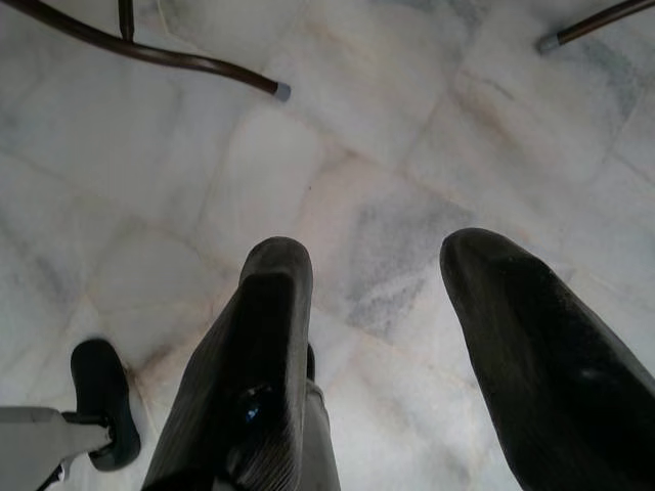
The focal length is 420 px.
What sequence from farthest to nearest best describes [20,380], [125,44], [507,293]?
1. [20,380]
2. [125,44]
3. [507,293]

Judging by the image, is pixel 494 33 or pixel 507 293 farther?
pixel 494 33

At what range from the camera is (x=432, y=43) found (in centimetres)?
67.0

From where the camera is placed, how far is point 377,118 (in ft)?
2.158

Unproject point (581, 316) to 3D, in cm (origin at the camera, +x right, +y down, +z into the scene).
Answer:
(3.9, 1.2, 6.4)

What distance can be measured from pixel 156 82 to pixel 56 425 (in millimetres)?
498

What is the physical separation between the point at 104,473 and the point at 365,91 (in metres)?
0.707

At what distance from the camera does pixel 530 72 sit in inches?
26.35

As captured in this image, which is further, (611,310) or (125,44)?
(611,310)

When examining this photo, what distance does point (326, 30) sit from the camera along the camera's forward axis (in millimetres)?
669

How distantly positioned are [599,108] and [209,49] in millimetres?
634

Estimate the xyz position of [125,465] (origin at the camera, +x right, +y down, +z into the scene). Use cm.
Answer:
(-30.2, 33.3, 61.0)

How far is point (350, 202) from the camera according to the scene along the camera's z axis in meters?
0.647

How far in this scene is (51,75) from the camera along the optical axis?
65.1 cm

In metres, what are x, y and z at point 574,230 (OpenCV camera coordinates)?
(0.385, -0.016, 0.649)

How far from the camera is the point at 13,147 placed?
0.641 meters

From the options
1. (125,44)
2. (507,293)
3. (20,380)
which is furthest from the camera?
(20,380)

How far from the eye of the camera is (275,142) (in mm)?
653

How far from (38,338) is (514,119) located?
0.817 meters

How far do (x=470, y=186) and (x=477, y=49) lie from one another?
227mm

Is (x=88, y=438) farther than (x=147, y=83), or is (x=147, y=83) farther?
(x=147, y=83)

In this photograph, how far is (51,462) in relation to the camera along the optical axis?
435 millimetres

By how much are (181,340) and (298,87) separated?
434mm
